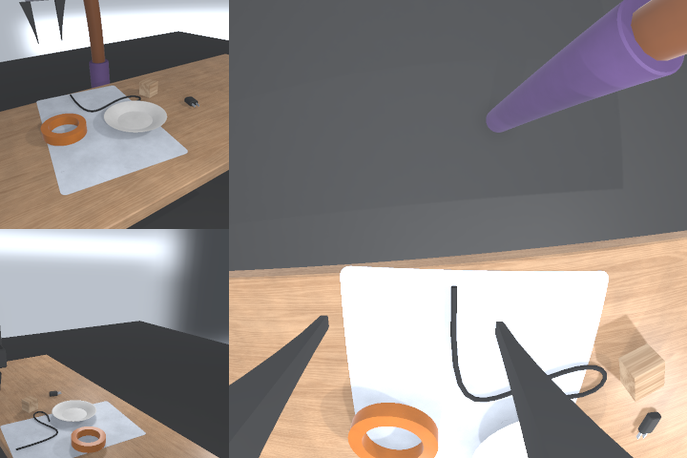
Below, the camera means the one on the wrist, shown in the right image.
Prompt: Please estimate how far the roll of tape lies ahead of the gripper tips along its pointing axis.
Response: ~15.1 centimeters

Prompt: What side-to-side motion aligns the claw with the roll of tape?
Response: 3.3 centimeters to the left

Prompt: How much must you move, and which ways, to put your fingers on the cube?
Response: 24.4 centimeters to the right / 15.0 centimeters down / 13.4 centimeters forward

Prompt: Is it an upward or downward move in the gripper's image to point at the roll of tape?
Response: Down

